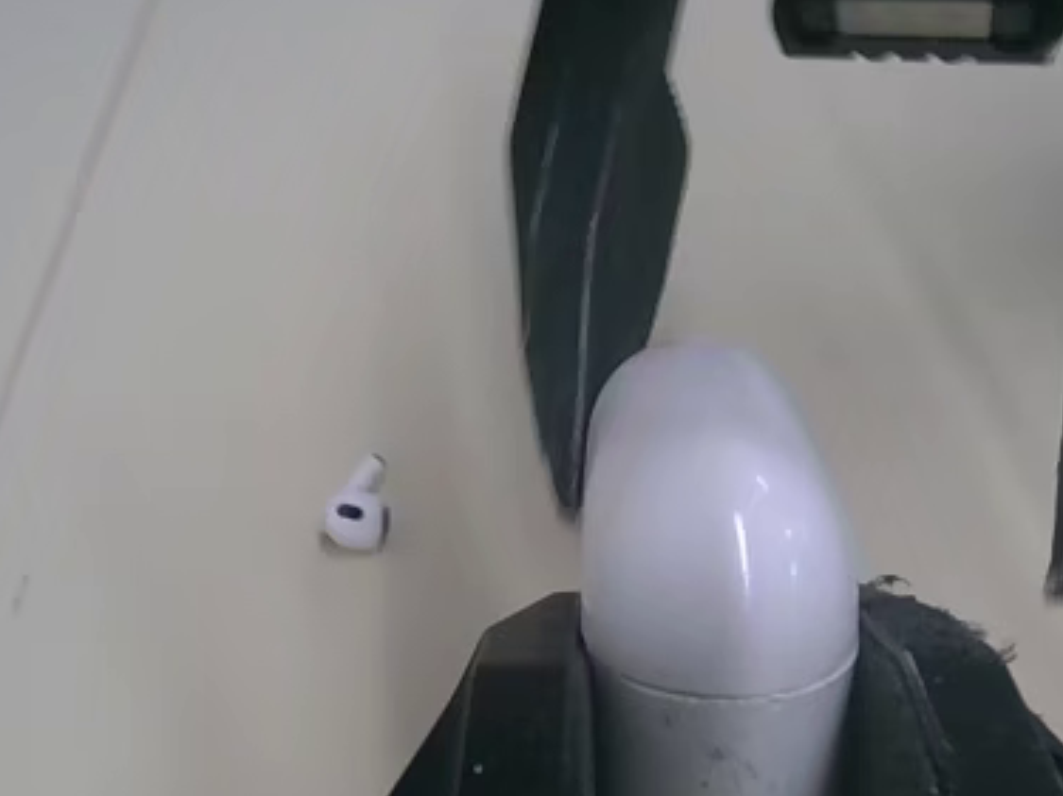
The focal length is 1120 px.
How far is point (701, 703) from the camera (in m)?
0.074
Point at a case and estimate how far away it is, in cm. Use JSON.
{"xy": [712, 590], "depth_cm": 7.5}
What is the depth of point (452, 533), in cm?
28.3
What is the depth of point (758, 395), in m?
0.088
